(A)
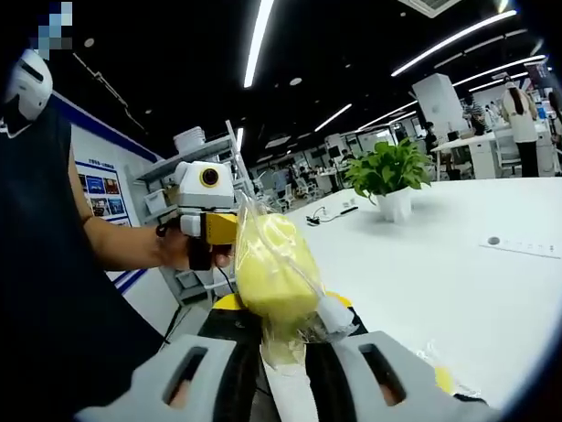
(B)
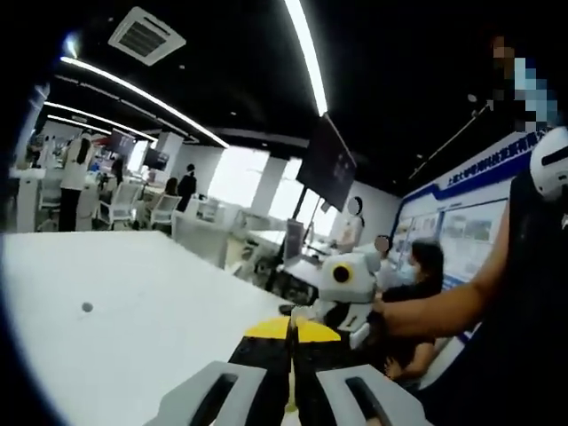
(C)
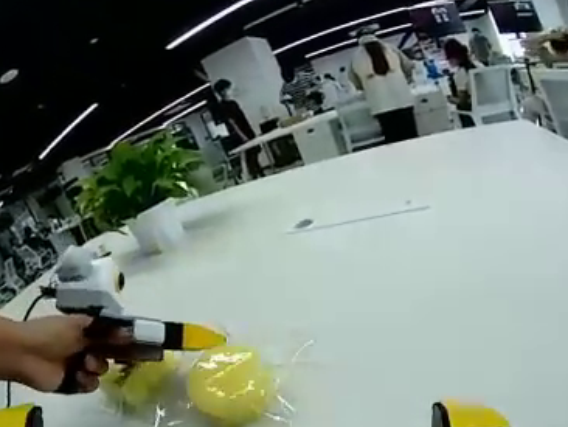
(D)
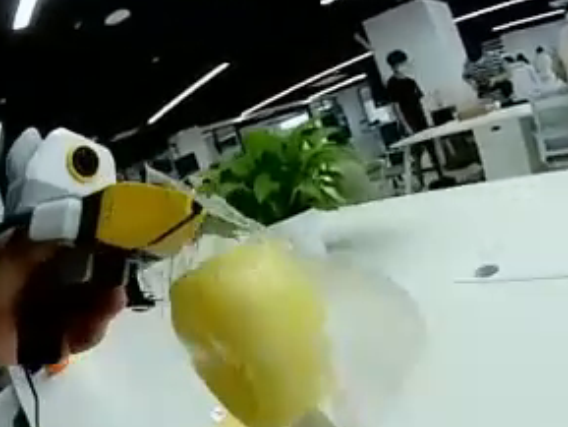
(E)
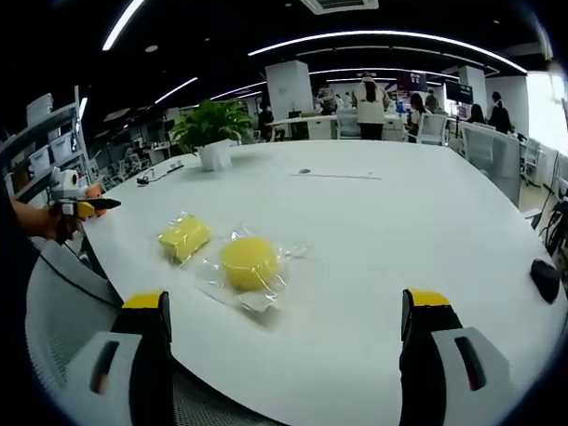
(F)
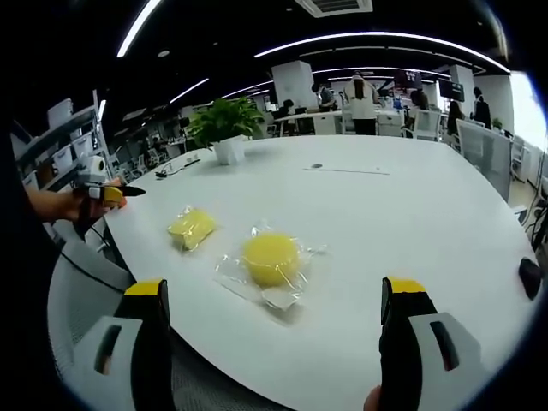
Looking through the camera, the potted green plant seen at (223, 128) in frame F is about 0.74 m away.
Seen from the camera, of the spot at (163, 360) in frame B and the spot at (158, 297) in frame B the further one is the spot at (158, 297) in frame B.
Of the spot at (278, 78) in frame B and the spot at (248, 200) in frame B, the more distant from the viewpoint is the spot at (248, 200) in frame B.
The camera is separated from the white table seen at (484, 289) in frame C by 0.30 m.
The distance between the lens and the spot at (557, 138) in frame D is 2.59 m.
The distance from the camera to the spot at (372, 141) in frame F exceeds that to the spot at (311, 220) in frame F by 0.46 m.
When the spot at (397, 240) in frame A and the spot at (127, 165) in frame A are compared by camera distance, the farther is the spot at (127, 165) in frame A.
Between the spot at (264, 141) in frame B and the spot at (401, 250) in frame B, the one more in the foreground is the spot at (401, 250) in frame B.
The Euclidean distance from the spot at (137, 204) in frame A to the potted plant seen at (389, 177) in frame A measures 2.78 m.
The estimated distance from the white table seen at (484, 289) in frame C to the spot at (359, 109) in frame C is 3.07 m.
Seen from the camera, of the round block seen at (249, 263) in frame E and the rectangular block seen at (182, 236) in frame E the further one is the rectangular block.
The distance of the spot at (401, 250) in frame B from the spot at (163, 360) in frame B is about 3.21 m.
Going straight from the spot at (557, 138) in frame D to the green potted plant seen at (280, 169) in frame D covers 2.72 m.
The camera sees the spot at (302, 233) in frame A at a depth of 1.05 m.
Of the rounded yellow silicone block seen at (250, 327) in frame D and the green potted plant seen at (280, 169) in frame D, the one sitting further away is the green potted plant.
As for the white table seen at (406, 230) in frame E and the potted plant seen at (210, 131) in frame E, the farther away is the potted plant.
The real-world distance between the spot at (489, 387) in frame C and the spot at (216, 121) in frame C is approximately 5.83 m.
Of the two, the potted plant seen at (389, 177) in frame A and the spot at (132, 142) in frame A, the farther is the spot at (132, 142) in frame A.
